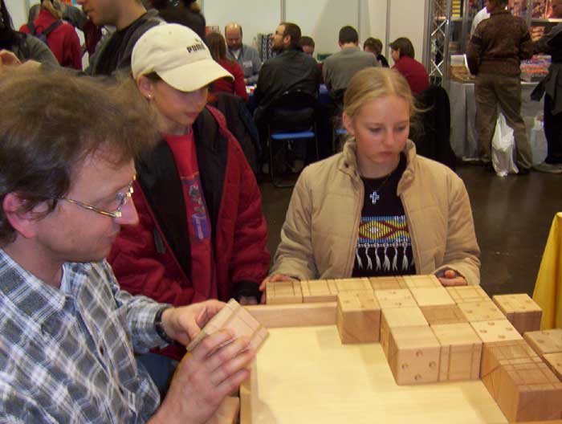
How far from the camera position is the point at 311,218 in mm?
1900

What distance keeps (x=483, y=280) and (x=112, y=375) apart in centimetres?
281

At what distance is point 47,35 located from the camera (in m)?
4.06

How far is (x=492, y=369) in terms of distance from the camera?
0.99 metres

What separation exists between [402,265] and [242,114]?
333 centimetres

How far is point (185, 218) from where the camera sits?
173cm

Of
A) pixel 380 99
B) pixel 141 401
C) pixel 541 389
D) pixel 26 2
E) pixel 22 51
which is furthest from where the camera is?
pixel 26 2

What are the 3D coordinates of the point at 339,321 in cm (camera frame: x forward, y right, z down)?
(120, 13, 25)

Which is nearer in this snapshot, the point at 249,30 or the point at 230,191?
the point at 230,191

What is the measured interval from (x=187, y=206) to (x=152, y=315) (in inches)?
20.7

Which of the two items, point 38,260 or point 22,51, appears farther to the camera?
point 22,51

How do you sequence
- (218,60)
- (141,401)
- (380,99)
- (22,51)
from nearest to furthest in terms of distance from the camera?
(141,401)
(380,99)
(22,51)
(218,60)

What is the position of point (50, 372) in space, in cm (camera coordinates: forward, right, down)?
(89, -38, 27)

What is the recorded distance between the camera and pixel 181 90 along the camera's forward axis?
64.1 inches

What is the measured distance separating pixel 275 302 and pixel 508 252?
296cm

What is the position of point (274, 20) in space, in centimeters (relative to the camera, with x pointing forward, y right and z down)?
(886, -11, -319)

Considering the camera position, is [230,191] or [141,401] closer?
[141,401]

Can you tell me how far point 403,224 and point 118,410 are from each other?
110cm

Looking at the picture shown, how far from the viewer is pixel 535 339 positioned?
3.45ft

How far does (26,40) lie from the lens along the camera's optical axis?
2.86m

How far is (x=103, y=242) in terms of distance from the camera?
38.9 inches

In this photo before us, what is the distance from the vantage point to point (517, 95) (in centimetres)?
560

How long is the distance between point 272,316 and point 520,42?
5354mm
